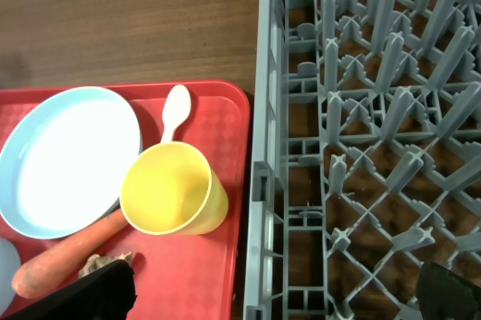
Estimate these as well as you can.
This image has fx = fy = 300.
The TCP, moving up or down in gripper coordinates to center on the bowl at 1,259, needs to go 14 centimetres down.
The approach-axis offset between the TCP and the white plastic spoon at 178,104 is 27 centimetres.
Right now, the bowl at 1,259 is 35 centimetres from the gripper tips.
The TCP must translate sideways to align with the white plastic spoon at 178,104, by 11 centimetres to the left.
